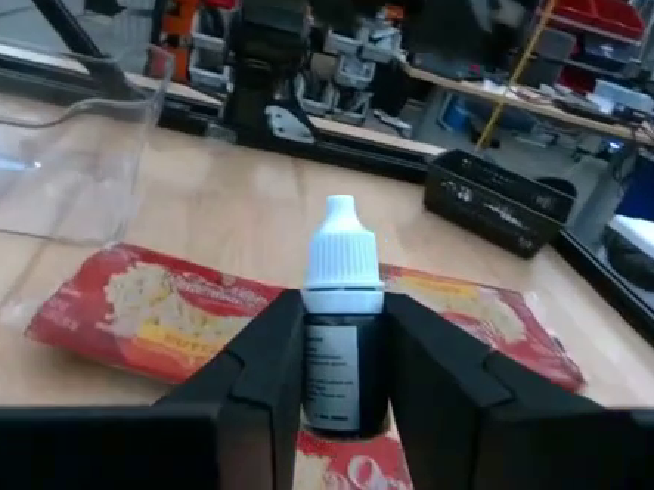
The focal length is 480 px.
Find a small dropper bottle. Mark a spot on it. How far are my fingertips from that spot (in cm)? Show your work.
Where the fingertips would meet: at (340, 308), depth ≈ 10.9 cm
Small dropper bottle: at (344, 329), depth ≈ 9.3 cm
Ahead = object depth - fingertip depth = 9.3 - 10.9 = -1.6 cm
Right of the fingertips ≈ -0.1 cm
Down from the fingertips ≈ 0.1 cm
Total distance = √(ahead² + right² + down²) = √((-1.6)² + (-0.1)² + 0.1²) = 1.6 cm
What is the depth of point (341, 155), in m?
0.579
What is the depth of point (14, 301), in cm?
26.6
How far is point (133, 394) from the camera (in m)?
0.235
